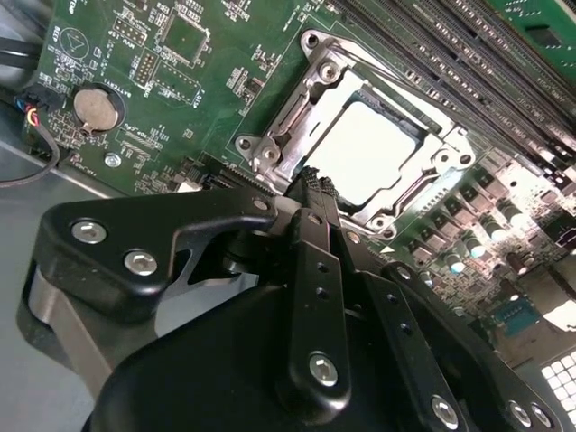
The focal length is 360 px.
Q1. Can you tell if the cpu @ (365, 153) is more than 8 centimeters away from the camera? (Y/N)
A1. Y

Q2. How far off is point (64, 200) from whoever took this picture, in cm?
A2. The depth is 17.3 centimeters.

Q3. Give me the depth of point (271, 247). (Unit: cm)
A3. Around 11.3 centimeters.

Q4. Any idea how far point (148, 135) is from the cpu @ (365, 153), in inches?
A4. approx 4.2 inches

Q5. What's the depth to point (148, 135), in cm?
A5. About 17.5 centimeters.

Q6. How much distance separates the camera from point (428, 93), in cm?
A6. 16.0 centimeters, roughly.

